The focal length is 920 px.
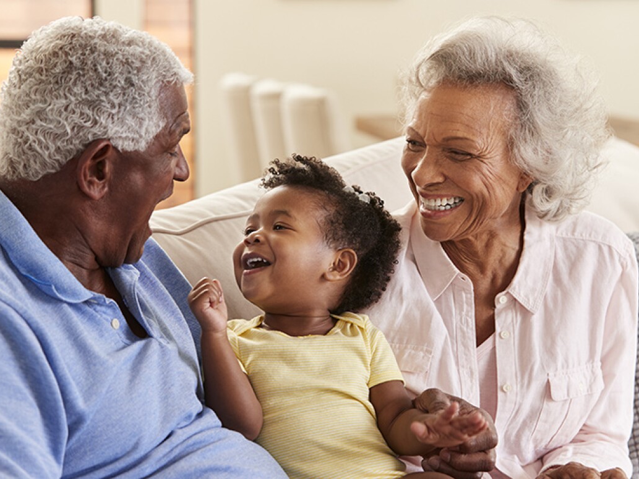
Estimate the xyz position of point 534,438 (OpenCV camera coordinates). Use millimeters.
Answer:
(405, 376, 1747)

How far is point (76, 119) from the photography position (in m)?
1.24

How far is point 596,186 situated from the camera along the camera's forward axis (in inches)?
73.8

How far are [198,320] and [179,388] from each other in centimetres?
13

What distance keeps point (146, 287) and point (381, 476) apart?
19.5 inches

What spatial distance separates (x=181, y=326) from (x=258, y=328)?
0.19 metres

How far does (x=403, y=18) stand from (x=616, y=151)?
348 centimetres

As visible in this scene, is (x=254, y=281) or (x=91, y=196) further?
(x=254, y=281)

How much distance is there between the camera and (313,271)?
165cm

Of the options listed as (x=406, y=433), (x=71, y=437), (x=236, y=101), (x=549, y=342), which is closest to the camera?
(x=71, y=437)

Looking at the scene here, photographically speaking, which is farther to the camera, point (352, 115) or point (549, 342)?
point (352, 115)

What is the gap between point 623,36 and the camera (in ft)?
20.1

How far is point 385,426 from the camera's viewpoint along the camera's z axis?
5.12ft

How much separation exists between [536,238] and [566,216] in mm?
77

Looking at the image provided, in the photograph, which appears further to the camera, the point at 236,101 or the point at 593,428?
the point at 236,101

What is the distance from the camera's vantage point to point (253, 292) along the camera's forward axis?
1594mm

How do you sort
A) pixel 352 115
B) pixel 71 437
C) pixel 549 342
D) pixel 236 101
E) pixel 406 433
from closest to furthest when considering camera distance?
pixel 71 437, pixel 406 433, pixel 549 342, pixel 236 101, pixel 352 115

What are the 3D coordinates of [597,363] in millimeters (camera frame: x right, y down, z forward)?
(534, 239, 1780)

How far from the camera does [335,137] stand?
399 centimetres

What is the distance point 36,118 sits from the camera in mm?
1234

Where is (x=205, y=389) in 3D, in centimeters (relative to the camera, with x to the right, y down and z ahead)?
(-19, 25, 150)

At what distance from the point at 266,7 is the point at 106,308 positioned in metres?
4.63

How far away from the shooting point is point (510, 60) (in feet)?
5.67
